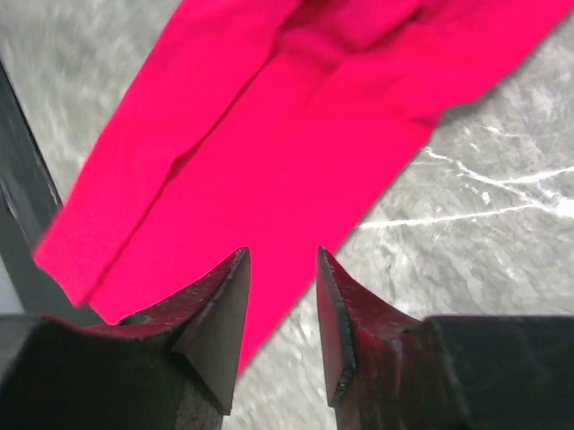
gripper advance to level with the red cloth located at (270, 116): 7.1 inches
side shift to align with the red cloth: 0.7 inches to the left
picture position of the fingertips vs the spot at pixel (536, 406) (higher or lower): higher
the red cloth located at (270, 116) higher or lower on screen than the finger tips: higher
